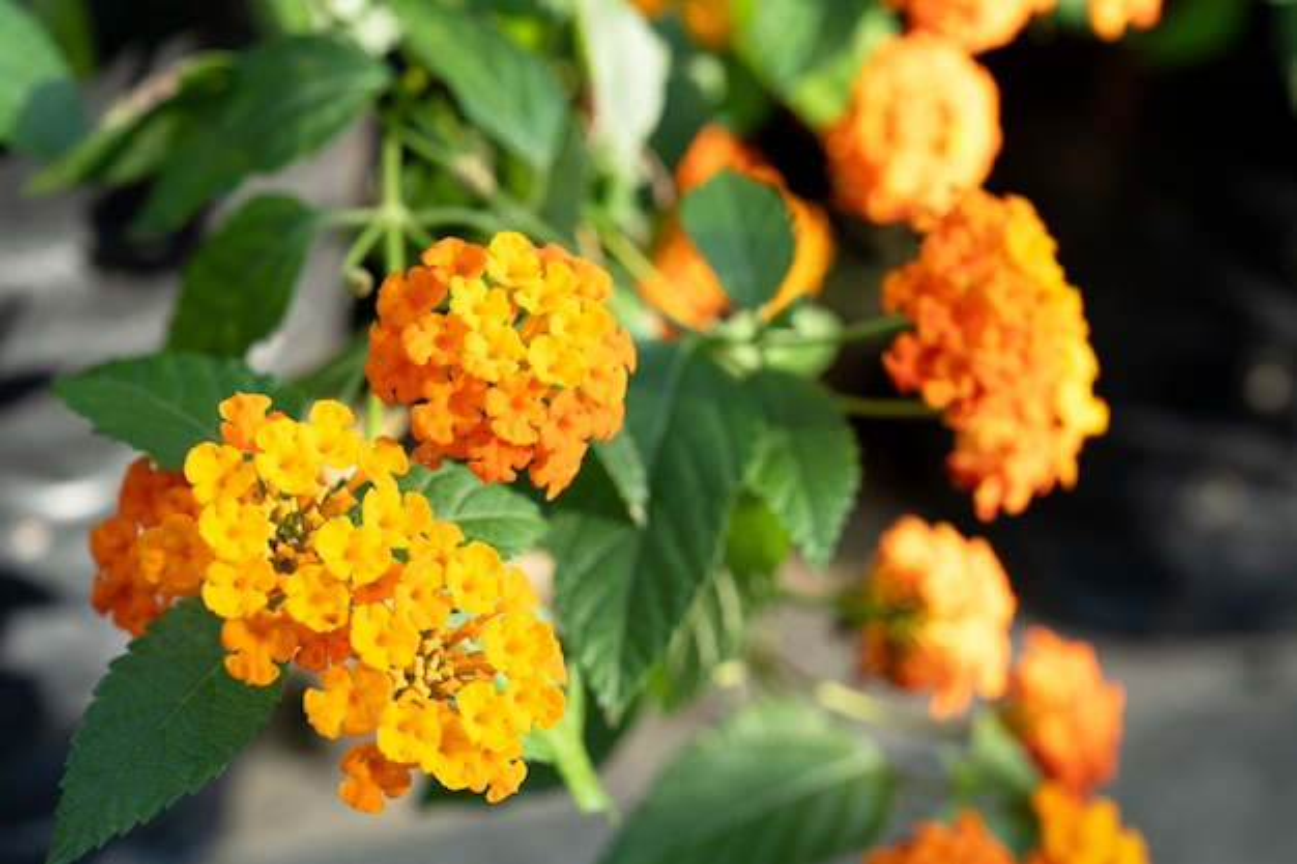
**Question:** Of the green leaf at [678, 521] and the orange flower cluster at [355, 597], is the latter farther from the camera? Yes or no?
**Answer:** no

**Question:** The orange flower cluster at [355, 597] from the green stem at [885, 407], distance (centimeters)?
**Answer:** Straight line: 11.1 centimeters.

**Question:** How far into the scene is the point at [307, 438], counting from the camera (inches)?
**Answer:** I'd estimate 9.9 inches.

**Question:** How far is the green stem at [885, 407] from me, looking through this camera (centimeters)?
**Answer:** 34.1 centimeters from the camera.

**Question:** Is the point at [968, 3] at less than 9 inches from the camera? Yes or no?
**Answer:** no

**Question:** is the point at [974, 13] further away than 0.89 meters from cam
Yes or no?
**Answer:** no

